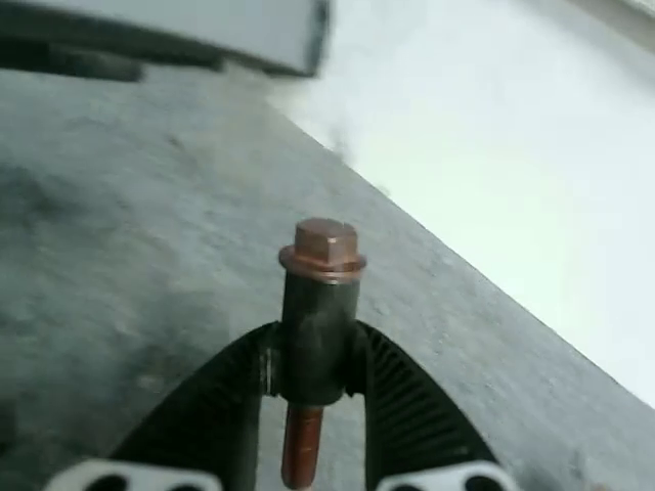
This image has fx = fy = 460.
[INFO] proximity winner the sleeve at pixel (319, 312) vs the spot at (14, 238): the sleeve at pixel (319, 312)
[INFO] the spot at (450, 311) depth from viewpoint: 0.383 meters
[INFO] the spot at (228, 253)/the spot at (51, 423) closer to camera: the spot at (51, 423)
